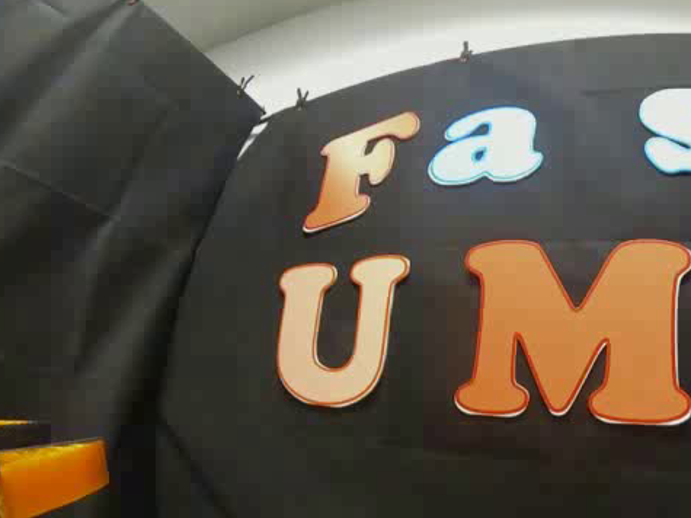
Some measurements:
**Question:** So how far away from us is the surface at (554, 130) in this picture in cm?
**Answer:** 80.3 cm

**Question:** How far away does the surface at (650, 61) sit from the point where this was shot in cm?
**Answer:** 78.3 cm

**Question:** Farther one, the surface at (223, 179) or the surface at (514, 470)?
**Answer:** the surface at (223, 179)

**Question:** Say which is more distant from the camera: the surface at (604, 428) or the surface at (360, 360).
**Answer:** the surface at (360, 360)

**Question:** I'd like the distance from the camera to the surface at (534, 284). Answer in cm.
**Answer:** 65.1 cm

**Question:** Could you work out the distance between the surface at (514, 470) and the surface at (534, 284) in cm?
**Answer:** 31.6 cm

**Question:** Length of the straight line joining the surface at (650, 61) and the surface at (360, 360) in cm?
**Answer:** 93.8 cm

